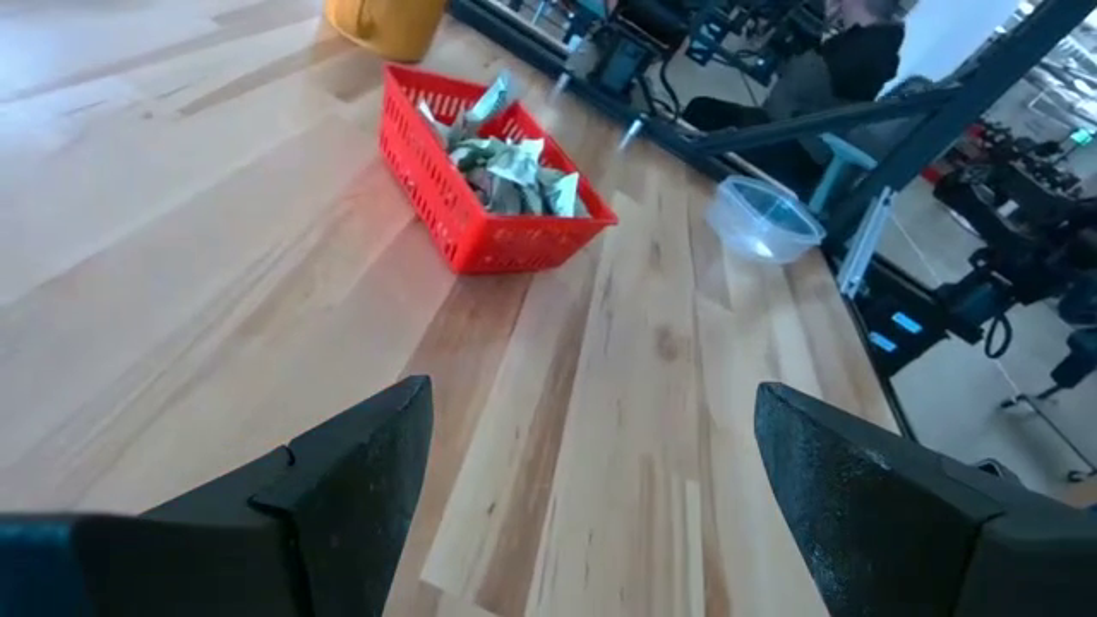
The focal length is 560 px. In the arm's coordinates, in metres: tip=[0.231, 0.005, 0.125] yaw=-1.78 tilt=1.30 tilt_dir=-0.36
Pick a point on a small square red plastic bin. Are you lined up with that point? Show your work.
Small square red plastic bin: pixel (489, 242)
Spot straight below the gripper: below the picture
Offset right in the picture ~ -0.004 m
Offset up in the picture ~ 0.202 m
Picture right, in the arm's axes = (cos(yaw), sin(yaw)) = (cos(-1.78), sin(-1.78)) = (-0.208, -0.978)
Picture up, in the arm's axes = (-sin(yaw), cos(yaw)) = (0.978, -0.208)
Move = offset right * picture right + offset up * picture up = -0.004 * (-0.208, -0.978) + 0.202 * (0.978, -0.208) = (0.198, -0.038) m
Goal = tip + move = (0.231, 0.005) + (0.198, -0.038) = (0.429, -0.033) m
Length of the move = sqrt(0.198**2 + (-0.038)**2) = 0.202 m
Lined up (within 0.02 m)? 0.202 >= 0.02, so no
